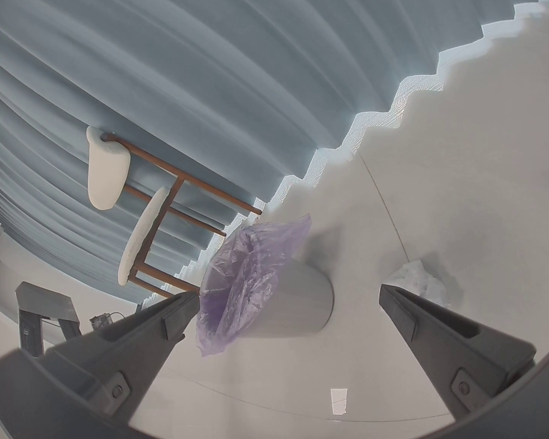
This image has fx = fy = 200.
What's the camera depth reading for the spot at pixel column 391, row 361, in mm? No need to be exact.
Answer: Looks like 285 millimeters.
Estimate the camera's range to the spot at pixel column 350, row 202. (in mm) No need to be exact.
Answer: It's roughly 530 millimeters from the lens.
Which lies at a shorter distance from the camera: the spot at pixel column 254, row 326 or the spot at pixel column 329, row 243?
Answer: The spot at pixel column 254, row 326, by the look of it.
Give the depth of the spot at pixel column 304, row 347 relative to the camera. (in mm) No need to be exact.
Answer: 453 millimeters.
